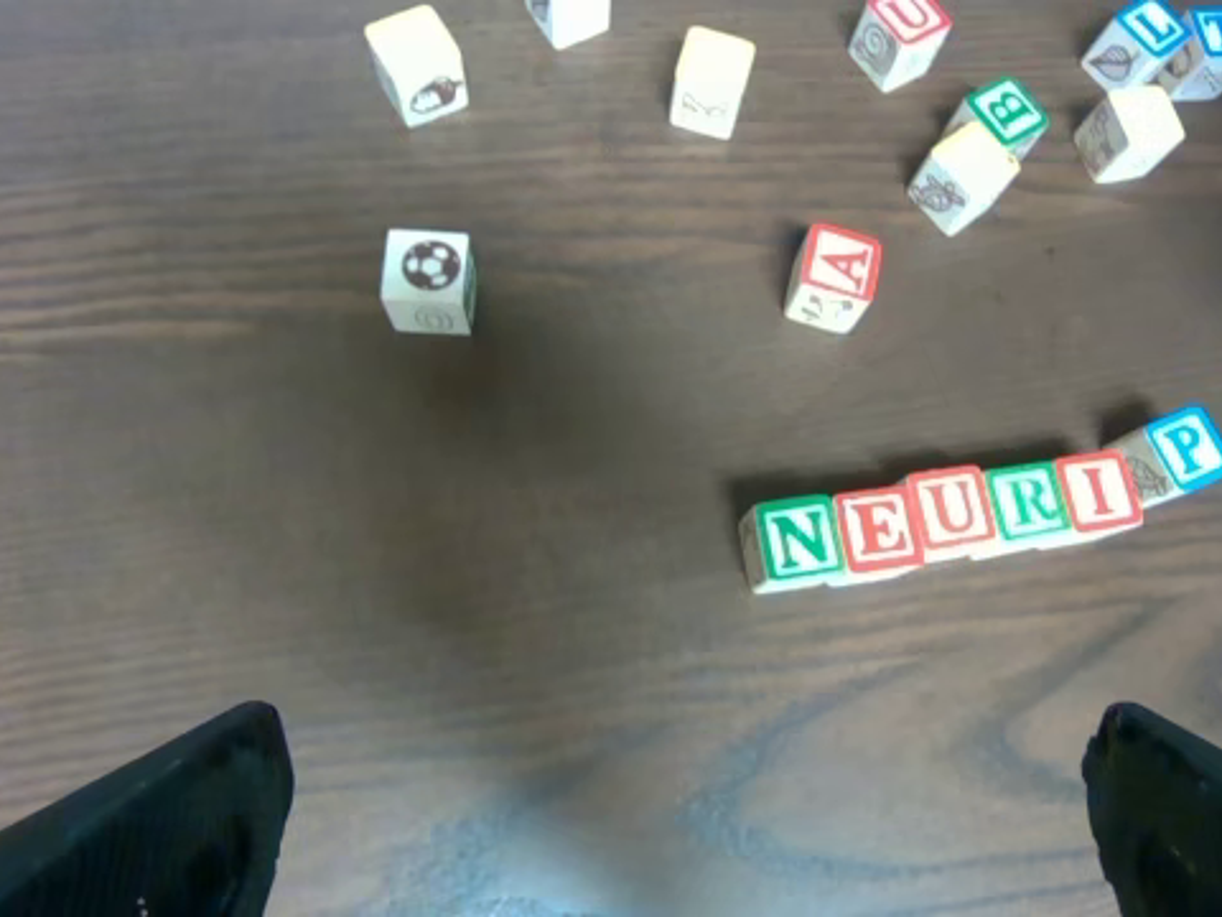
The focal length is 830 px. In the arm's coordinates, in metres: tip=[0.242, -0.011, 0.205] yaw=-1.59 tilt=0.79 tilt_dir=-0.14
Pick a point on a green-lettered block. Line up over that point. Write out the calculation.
Green-lettered block: at (785, 531)
Where the gripper would land: (603, 744)
Offset right in the picture: about 0.061 m
Offset up in the picture: about 0.073 m
Picture right, in the arm's axes = (cos(yaw), sin(yaw)) = (cos(-1.59), sin(-1.59)) = (-0.019, -1.000)
Picture up, in the arm's axes = (-sin(yaw), cos(yaw)) = (1.000, -0.019)
Move = offset right * picture right + offset up * picture up = 0.061 * (-0.019, -1.000) + 0.073 * (1.000, -0.019) = (0.072, -0.062) m
Target = tip + move = (0.242, -0.011) + (0.072, -0.062) = (0.314, -0.073) m
Length of the move = sqrt(0.072^2 + (-0.062)^2) = 0.095 m
Lined up already (within 0.02 m)? 0.095 >= 0.02, so no
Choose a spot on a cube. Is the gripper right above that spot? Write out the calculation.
Cube: at (428, 276)
Where the gripper would land: (603, 744)
Offset right in the picture: about -0.074 m
Offset up in the picture: about 0.164 m
Picture right, in the arm's axes = (cos(yaw), sin(yaw)) = (cos(-1.59), sin(-1.59)) = (-0.019, -1.000)
Picture up, in the arm's axes = (-sin(yaw), cos(yaw)) = (1.000, -0.019)
Move = offset right * picture right + offset up * picture up = -0.074 * (-0.019, -1.000) + 0.164 * (1.000, -0.019) = (0.165, 0.071) m
Target = tip + move = (0.242, -0.011) + (0.165, 0.071) = (0.407, 0.060) m
Length of the move = sqrt(0.165^2 + 0.071^2) = 0.180 m
Lined up (within 0.02 m)? 0.180 >= 0.02, so no
